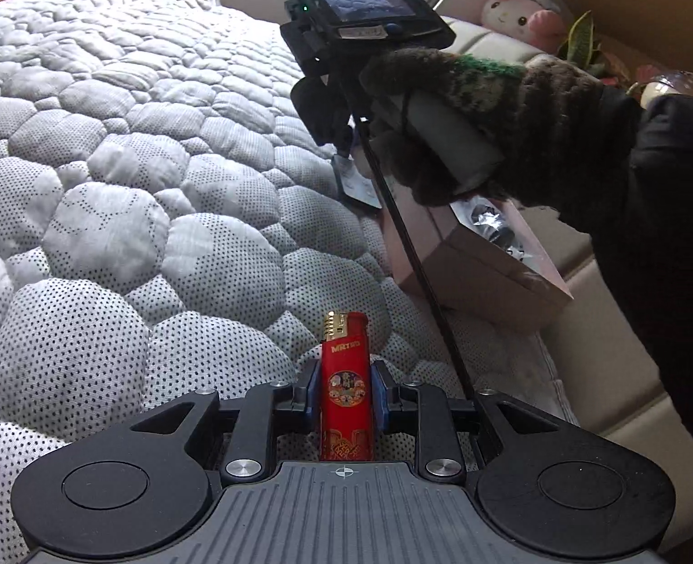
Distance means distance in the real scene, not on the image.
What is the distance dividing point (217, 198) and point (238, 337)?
99 mm

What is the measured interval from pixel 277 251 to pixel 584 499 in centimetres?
19.3

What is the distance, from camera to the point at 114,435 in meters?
0.060

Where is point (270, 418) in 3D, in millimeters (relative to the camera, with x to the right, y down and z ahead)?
(-19, 35, 80)

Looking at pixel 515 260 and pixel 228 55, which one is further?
pixel 228 55

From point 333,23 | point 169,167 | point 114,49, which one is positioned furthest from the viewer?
point 114,49

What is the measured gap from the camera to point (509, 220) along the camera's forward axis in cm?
40.8

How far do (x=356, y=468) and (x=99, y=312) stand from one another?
120mm

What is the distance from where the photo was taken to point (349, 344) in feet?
0.454

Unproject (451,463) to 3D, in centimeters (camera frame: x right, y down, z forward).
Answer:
(2.2, 3.8, 6.2)

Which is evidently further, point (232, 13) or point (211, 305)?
point (232, 13)

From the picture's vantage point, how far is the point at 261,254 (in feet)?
0.623

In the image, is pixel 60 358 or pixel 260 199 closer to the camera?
pixel 60 358

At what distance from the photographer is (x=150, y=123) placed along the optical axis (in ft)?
0.698

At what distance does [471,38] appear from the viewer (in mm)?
620

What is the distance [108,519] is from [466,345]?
0.861 feet

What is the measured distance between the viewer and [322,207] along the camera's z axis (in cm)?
25.6

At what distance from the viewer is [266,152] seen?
10.78 inches

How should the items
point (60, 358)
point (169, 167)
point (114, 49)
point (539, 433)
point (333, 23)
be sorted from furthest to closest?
point (114, 49) > point (169, 167) > point (333, 23) > point (60, 358) > point (539, 433)

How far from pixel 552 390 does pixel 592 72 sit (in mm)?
908

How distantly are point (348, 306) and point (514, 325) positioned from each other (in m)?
0.204

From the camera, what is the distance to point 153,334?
0.411 feet

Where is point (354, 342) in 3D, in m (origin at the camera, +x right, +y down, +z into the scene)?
(0.004, 0.025, 0.140)
